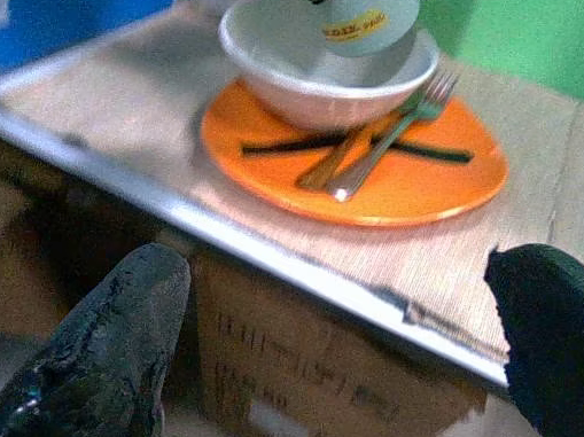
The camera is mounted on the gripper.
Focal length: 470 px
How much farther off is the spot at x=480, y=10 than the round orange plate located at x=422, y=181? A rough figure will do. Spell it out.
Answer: thirteen centimetres
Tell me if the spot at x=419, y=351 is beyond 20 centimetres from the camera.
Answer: yes
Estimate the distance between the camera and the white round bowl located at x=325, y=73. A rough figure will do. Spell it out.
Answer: forty centimetres
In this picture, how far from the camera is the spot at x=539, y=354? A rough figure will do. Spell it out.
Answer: eight centimetres
